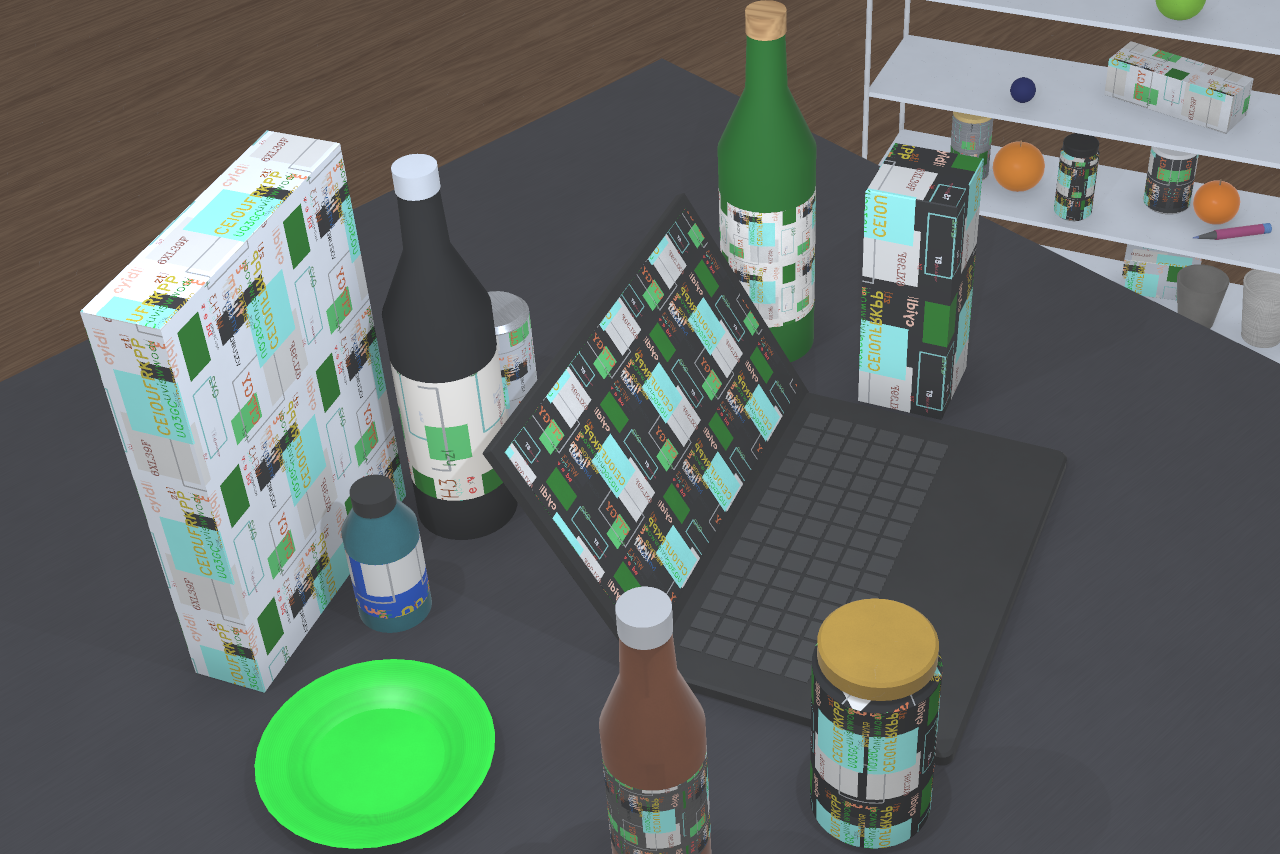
Operator: Say the depth of the jar @ 874,722. Reply in plain English.
Robot: The range from the camera to the jar @ 874,722 is 100 cm.
Operator: Work out how much farther the laptop @ 761,488 lies from the camera than pixel 852,674 does. Reply in plain English.
Robot: The depth gap between pixel 852,674 and the farther laptop @ 761,488 is 33 cm.
Operator: distance camera the bottle @ 770,187
Reply in plain English.
Robot: The bottle @ 770,187 sits 134 cm from the camera.
Operator: Say how much deeper the box @ 918,278 sits than pixel 203,550. Reply in plain English.
Robot: Measured from the camera, the box @ 918,278 sits behind pixel 203,550 by 18 cm.
Operator: What's the camera's distance to pixel 965,173? Reply in plain English.
Robot: The camera is separated from pixel 965,173 by 129 cm.
Operator: Would you say pixel 986,169 or pixel 510,714 is farther from the camera? Reply in plain English.
Robot: In this photo, of pixel 986,169 and pixel 510,714, the more distant one is pixel 986,169.
Operator: Is pixel 697,493 in excess of 200 cm from the lens? (Y/N)
Robot: N.
Operator: How much is the distance from pixel 986,169 to the box @ 918,278? Reply in plain English.
Robot: Taking depth into account, pixel 986,169 and the box @ 918,278 are 171 cm apart.
